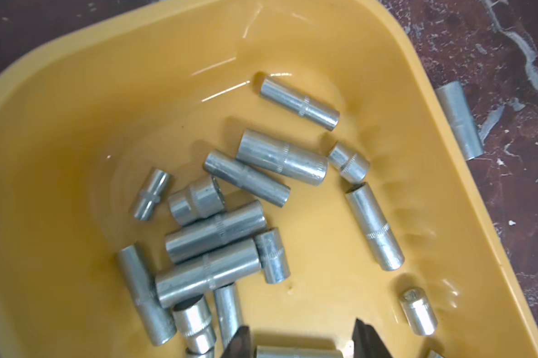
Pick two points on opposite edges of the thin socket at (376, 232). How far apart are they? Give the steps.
Real size ≈ 5.0 cm
Edges: (354, 186), (395, 269)
Size in the image = √((395 - 354)² + (269 - 186)²) = 93 px
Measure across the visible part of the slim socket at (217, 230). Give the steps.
Real size ≈ 4.8 cm
Edges: (166, 251), (263, 213)
Size in the image = √((263 - 166)² + (251 - 213)²) = 104 px
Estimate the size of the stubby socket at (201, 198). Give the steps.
Real size ≈ 2.5 cm
Edges: (170, 213), (220, 190)
Size in the image = √((220 - 170)² + (213 - 190)²) = 55 px
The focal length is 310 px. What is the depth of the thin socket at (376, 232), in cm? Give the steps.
Distance from the camera = focal length × real size / size in the image = 310 × 5.0 / 93 = 16.7 cm
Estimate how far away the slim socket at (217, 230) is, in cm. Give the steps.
Distance from the camera = focal length × real size / size in the image = 310 × 4.8 / 104 = 14.3 cm
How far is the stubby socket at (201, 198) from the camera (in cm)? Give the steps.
Distance from the camera = focal length × real size / size in the image = 310 × 2.5 / 55 = 14.1 cm
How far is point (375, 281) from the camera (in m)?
0.182
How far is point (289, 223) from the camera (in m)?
0.171
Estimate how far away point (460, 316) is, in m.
0.169
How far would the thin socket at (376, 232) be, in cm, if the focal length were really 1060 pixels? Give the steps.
Distance from the camera = focal length × real size / size in the image = 1060 × 5.0 / 93 = 57.0 cm
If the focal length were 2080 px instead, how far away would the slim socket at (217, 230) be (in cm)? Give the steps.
Distance from the camera = focal length × real size / size in the image = 2080 × 4.8 / 104 = 96.0 cm
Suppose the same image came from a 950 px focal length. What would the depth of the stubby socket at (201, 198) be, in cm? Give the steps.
Distance from the camera = focal length × real size / size in the image = 950 × 2.5 / 55 = 43.2 cm
